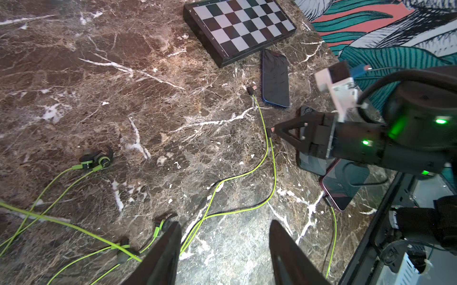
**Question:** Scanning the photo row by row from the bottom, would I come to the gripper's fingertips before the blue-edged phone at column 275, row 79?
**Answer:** yes

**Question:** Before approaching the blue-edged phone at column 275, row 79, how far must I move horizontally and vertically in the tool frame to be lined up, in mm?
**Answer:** 121 millimeters right, 33 millimeters up

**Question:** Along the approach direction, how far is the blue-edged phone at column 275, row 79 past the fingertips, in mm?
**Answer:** 340 millimeters

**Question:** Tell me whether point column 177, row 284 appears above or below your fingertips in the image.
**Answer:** below

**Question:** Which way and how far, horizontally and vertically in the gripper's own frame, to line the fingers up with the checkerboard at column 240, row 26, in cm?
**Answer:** 3.6 centimeters right, 13.6 centimeters up

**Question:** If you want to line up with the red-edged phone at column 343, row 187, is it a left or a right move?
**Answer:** right

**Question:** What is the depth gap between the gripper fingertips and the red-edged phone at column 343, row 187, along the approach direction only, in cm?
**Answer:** 20.0 centimeters

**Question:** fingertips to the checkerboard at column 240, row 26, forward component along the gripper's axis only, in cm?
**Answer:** 37.7 centimeters

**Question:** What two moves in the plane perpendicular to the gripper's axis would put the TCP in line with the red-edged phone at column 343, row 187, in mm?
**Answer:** 257 millimeters right, 158 millimeters down

